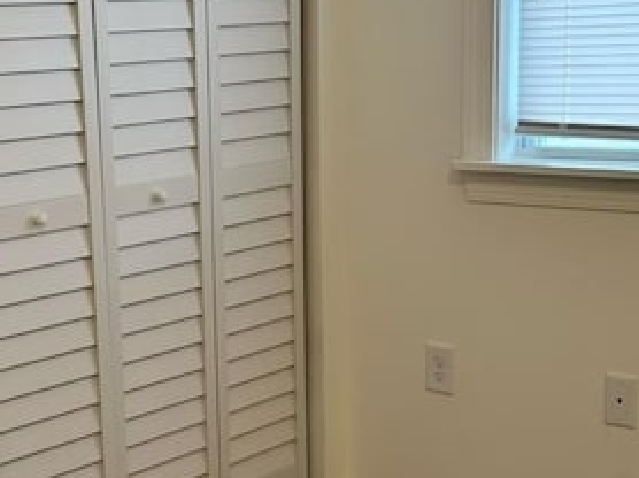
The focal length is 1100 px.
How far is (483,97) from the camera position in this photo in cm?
256

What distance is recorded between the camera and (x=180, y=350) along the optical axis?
256 cm

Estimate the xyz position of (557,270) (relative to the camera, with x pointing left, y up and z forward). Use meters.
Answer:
(-0.53, -0.07, 2.55)

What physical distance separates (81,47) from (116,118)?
18cm

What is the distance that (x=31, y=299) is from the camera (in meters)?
2.24

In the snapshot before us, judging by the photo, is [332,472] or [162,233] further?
[332,472]

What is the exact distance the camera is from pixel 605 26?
242 cm

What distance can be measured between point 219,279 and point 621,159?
0.94 meters

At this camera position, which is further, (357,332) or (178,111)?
(357,332)

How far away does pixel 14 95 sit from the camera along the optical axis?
6.99 feet

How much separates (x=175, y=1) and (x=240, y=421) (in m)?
1.04

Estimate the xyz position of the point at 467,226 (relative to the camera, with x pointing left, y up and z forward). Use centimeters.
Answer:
(-35, 3, 265)

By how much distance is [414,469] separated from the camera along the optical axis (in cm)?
286

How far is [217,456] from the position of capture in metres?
2.70

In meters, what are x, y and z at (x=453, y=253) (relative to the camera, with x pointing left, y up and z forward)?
(-0.32, -0.03, 2.68)

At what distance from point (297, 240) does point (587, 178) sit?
732 millimetres

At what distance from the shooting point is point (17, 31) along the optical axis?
6.92 feet

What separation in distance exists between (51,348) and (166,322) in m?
0.31

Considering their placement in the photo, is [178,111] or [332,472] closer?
[178,111]

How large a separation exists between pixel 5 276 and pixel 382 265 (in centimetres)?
100

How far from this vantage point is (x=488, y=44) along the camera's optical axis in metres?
2.53
